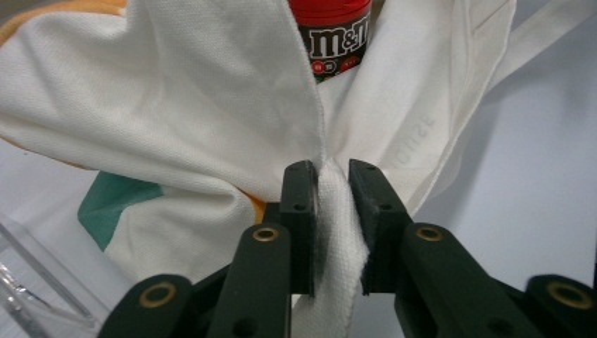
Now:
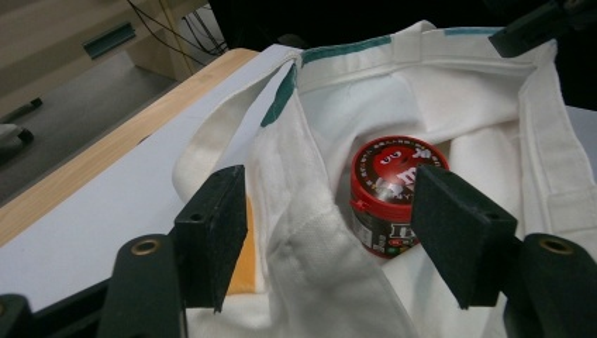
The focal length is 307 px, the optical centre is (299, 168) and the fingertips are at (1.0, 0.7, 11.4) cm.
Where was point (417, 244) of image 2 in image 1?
[343, 74]
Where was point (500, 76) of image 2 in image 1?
out of view
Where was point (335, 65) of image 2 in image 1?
out of view
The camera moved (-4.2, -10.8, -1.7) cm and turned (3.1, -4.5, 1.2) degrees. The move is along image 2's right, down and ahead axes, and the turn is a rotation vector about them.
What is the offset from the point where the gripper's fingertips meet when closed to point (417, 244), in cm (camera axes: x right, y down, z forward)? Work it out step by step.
Same point in image 1: (343, 74)
Lens distortion: small
With the camera's turn undone = (343, 74) rotated by (-3.1, 4.5, -1.2) degrees = (365, 90)
Disparity in y = 90 - 244 = -154 px
Pixels from centre = 90 - 168 = -78 px
Depth = (focal length * move down - pixels from centre * move ahead) / disparity = (307 * (-10.8) - (-78) * (-1.7)) / (-154) = (-3315.6 - 132.6) / (-154) = -3448.2 / (-154) = 22.4 cm
Right of the camera = (x - centre x) * depth / focal length = (417 - 299) * 22.4 / 307 = 8.6 cm
Down from the camera = (y - centre y) * depth / focal length = (244 - 168) * 22.4 / 307 = 5.5 cm
From the fingertips = (right, down, depth) - fingertips = (8.6, 5.5, 22.4) - (1.0, 0.7, 11.4) = (7.6, 4.8, 11.0) cm
Between the fingers? no
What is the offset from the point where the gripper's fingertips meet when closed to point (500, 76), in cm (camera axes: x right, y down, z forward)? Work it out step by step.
Same point in image 1: out of view, so can't triangulate
Estimated depth: about 26.5 cm
Right of the camera: about 17.6 cm
Down from the camera: about -8.0 cm
From the fingertips = (right, down, depth) - fingertips = (17.6, -8.0, 26.5) - (1.0, 0.7, 11.4) = (16.6, -8.7, 15.1) cm
Between the fingers? no
